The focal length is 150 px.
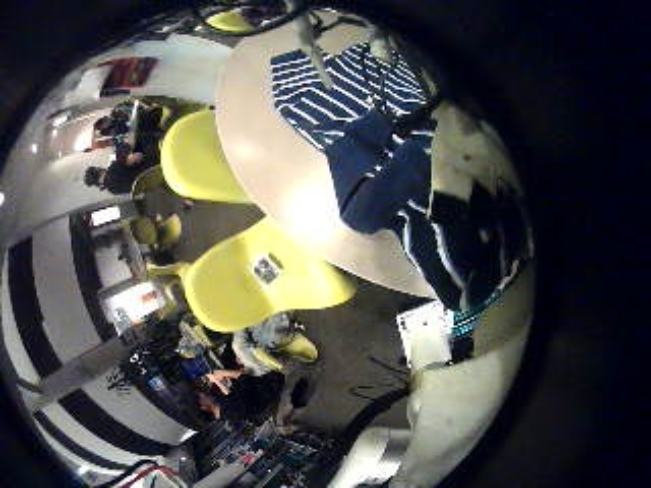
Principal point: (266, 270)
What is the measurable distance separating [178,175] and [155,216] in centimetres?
375.2

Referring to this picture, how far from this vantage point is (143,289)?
17.083 feet

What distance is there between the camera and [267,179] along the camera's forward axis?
0.294 meters

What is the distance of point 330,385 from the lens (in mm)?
1450

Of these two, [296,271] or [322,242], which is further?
[296,271]

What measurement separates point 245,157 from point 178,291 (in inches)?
118.21

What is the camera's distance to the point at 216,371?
1.154 meters

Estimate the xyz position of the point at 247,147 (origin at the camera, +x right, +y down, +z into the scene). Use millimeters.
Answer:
(-39, -283, 289)

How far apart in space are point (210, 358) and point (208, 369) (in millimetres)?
209

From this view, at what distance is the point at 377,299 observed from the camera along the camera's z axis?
91.2cm

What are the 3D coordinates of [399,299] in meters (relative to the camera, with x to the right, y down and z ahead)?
(0.915, 0.200, 0.805)

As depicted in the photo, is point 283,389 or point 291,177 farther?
point 283,389

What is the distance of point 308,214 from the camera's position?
0.271 meters

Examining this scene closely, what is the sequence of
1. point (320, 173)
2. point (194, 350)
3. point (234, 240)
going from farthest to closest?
1. point (194, 350)
2. point (234, 240)
3. point (320, 173)

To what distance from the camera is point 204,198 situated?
0.461 metres

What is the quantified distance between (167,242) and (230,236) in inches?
58.06

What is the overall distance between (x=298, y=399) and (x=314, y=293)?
97.4cm

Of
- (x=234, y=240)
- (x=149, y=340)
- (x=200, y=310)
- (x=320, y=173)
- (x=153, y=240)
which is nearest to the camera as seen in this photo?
(x=320, y=173)

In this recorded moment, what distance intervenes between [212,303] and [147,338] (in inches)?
123.52

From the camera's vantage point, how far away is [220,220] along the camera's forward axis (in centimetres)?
167.4

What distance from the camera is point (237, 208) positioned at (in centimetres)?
146.2

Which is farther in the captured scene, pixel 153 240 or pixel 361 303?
pixel 153 240

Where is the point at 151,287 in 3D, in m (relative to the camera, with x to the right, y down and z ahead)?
(-4.671, 0.716, 5.408)
